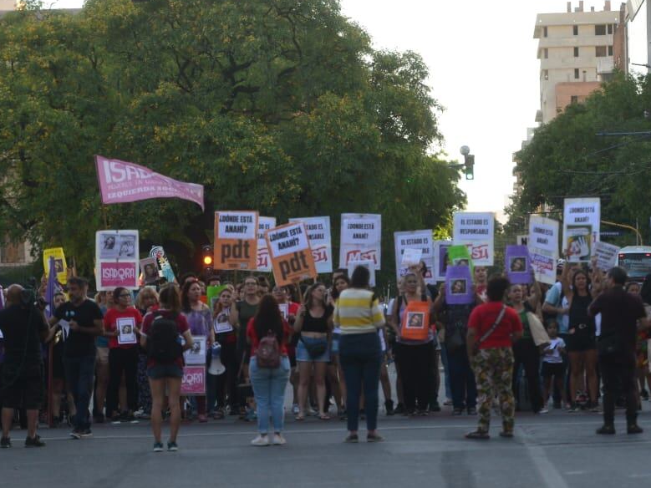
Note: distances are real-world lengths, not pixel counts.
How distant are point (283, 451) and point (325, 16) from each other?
3489cm

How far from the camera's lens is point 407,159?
166 ft

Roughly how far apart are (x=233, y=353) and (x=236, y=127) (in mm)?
25893

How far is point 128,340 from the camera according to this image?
21.8m

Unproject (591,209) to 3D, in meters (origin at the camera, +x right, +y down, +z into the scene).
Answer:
(4.27, -0.56, 28.98)

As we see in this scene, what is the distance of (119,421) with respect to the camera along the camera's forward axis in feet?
73.4

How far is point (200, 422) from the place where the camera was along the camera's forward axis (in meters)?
22.1

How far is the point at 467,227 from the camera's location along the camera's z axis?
27.4m

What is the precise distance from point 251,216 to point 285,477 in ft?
45.2

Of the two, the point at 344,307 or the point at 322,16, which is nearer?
the point at 344,307

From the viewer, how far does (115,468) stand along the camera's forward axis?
15.5 metres

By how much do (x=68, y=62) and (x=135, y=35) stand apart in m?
2.29

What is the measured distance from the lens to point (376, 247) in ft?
91.4

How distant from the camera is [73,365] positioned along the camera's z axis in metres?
19.3

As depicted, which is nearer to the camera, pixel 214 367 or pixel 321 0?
pixel 214 367

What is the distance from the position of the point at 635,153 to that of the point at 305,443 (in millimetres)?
57267

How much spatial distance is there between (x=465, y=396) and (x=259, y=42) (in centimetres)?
2828

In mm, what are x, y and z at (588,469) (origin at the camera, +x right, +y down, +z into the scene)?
(2047, 1752, 13980)

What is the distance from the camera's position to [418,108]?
52.2m

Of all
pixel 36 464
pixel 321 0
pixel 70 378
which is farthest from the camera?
pixel 321 0

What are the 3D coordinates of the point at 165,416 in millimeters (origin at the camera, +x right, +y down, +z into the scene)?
(-2008, 2159, 22393)

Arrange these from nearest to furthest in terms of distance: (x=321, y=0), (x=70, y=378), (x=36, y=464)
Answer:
1. (x=36, y=464)
2. (x=70, y=378)
3. (x=321, y=0)

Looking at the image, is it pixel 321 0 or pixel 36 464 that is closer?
pixel 36 464
